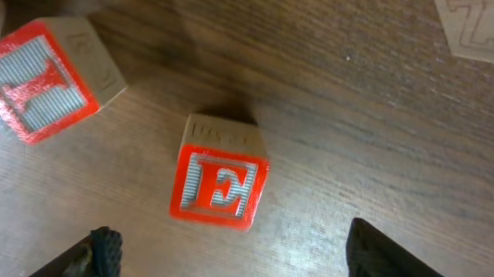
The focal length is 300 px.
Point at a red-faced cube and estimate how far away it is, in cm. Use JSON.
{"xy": [221, 174], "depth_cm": 10.4}
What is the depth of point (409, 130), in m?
0.13
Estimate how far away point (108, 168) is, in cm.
13.4
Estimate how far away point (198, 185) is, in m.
0.11
